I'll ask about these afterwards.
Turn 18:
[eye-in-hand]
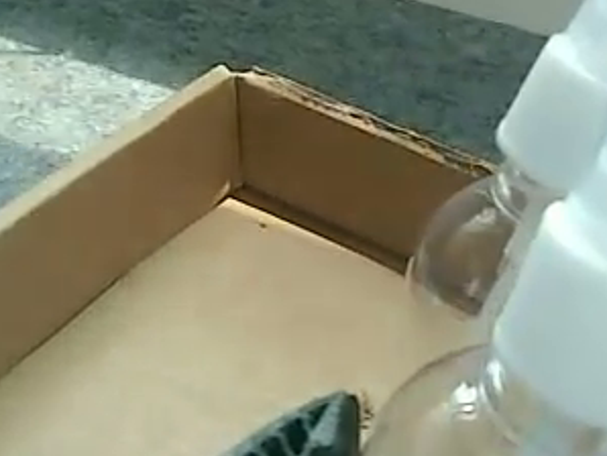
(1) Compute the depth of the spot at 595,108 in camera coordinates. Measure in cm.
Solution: 11.9 centimetres
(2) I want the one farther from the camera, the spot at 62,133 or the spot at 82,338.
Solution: the spot at 62,133
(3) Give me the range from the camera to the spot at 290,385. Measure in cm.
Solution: 23.3 centimetres
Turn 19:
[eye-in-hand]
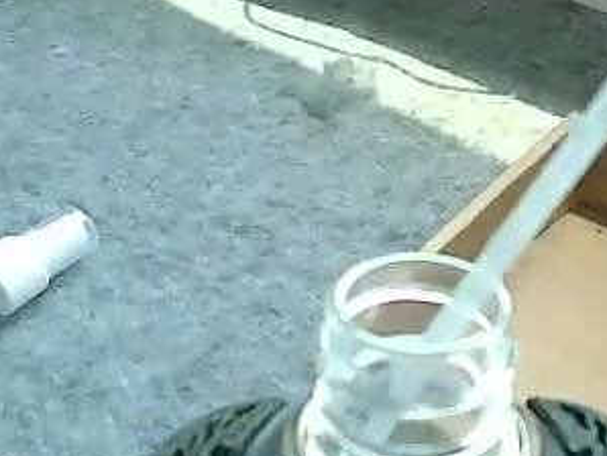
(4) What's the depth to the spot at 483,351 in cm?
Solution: 9.7 centimetres
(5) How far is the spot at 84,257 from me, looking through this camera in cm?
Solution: 34.8 centimetres
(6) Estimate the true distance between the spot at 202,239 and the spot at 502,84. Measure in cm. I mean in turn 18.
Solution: 14.4 centimetres
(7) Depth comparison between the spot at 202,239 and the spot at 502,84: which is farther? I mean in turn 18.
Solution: the spot at 502,84
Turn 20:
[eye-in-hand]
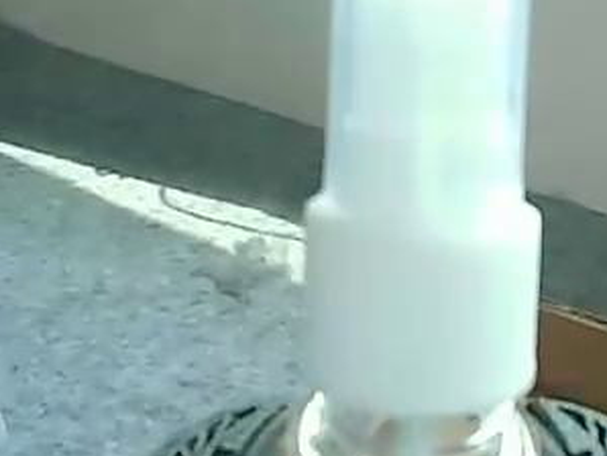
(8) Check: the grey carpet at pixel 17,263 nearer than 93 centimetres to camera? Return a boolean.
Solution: true
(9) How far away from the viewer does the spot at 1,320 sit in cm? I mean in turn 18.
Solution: 22.1 centimetres
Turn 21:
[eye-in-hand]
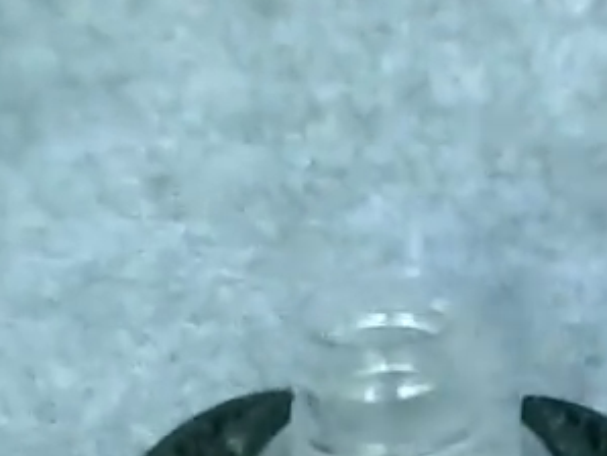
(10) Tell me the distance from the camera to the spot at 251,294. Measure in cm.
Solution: 12.8 centimetres
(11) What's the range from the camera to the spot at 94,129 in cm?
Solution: 12.3 centimetres
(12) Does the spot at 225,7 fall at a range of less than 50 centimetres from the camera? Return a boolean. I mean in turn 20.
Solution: false
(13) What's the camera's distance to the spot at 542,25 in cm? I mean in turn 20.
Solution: 47.9 centimetres
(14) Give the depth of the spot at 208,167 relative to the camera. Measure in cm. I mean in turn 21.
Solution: 12.2 centimetres
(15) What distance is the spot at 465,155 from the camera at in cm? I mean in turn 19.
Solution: 39.0 centimetres
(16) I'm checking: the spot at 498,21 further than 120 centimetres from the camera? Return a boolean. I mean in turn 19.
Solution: false
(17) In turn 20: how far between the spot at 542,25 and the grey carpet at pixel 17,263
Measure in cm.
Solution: 28.9 centimetres
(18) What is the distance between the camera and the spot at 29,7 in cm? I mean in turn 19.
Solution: 49.8 centimetres
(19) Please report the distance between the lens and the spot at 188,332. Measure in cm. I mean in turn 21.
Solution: 13.2 centimetres
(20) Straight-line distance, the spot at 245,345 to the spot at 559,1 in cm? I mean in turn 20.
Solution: 24.1 centimetres
